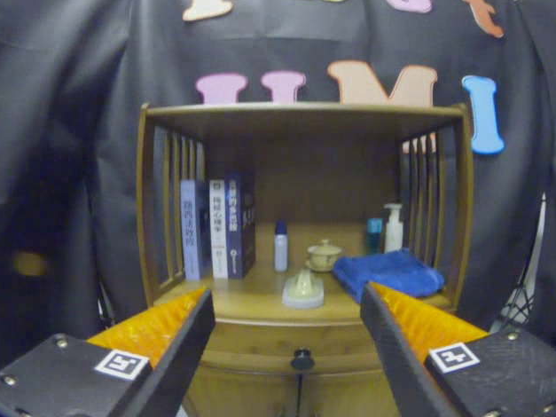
Is the spot at (x=454, y=256) further back in the scene than the countertop at (x=246, y=299)?
no
What distance separates the blue cloth at (x=388, y=273) from the camera? In metres, please.
0.494
What's the as-the-crow-flies distance from the spot at (x=81, y=124) to the spot at (x=454, y=43)? In metres, please.
1.209
Which is further into the scene, the spot at (x=81, y=124) or the spot at (x=242, y=365)?
spot at (x=81, y=124)
how far is the countertop at (x=246, y=299) from the blue cloth at (x=388, y=273) in real life
In metres, please.
0.267
farther from camera: the spot at (x=74, y=91) than the spot at (x=318, y=44)?
no
Tell me the distance between the camera and the spot at (x=123, y=161). In metres, please.
0.721
